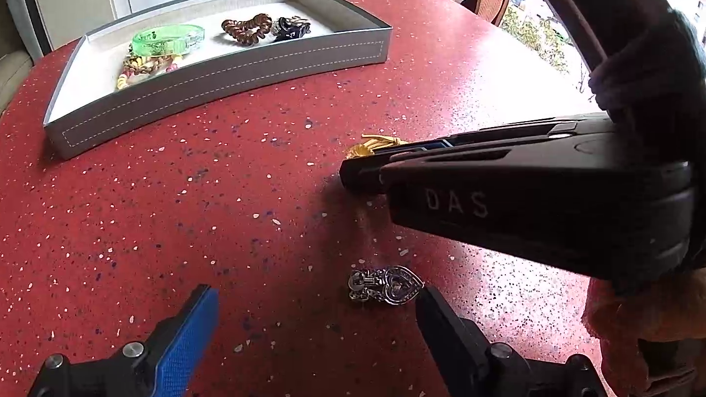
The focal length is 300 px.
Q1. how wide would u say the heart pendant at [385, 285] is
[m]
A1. 0.016 meters

